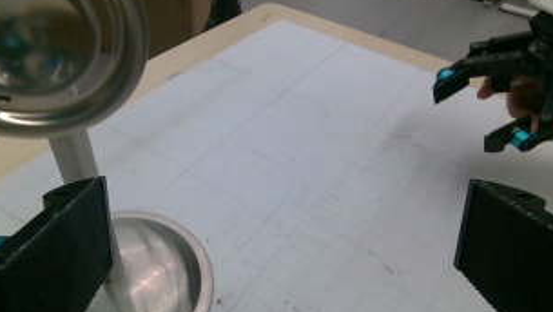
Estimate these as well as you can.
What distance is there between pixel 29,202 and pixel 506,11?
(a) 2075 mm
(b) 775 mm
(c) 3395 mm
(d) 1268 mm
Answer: (c) 3395 mm
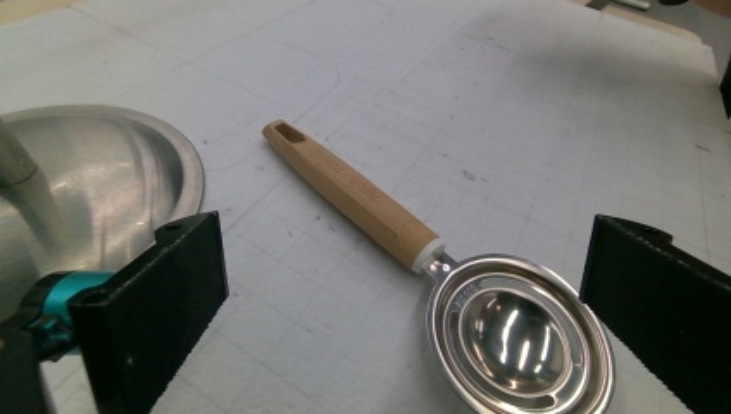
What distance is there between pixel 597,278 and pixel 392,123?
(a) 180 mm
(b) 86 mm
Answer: (a) 180 mm
